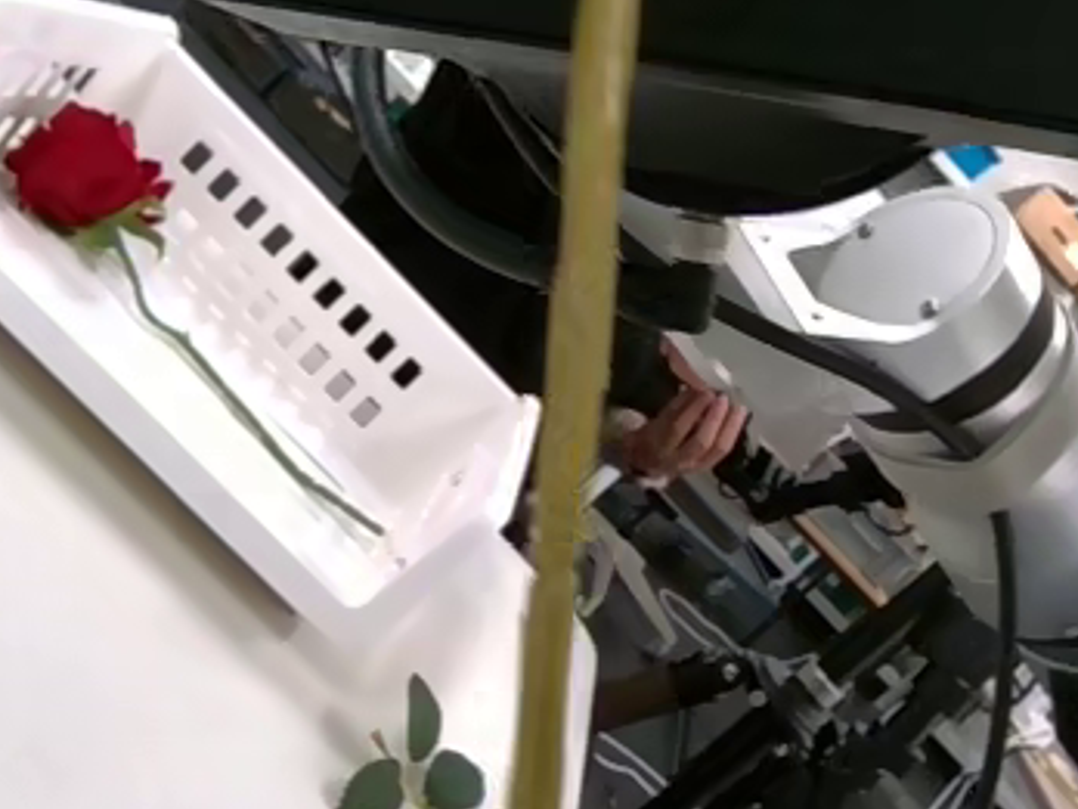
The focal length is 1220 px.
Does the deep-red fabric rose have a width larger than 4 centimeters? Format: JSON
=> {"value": true}
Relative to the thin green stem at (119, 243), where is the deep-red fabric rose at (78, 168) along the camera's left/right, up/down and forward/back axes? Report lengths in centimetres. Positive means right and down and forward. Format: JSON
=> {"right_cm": -0.5, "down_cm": -3.8, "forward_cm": -4.4}
